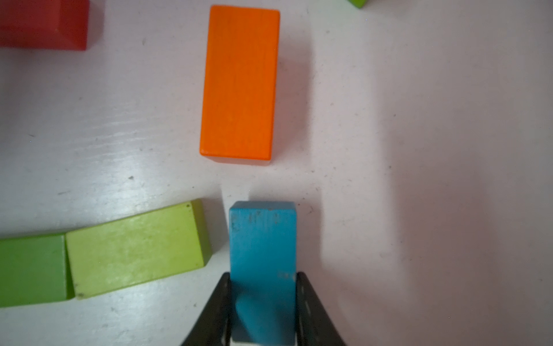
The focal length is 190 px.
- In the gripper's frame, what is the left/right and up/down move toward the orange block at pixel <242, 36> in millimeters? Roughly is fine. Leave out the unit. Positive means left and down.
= (+11, -99)
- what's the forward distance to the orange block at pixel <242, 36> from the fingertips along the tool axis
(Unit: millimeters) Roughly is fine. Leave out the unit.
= 33
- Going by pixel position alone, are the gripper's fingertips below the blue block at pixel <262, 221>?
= yes
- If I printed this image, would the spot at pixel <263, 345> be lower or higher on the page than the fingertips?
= lower
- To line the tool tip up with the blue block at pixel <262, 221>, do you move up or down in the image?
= up
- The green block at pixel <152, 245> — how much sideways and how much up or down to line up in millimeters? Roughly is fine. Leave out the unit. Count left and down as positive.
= (+54, -19)
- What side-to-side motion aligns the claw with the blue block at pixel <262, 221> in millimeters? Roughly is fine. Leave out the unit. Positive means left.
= +3
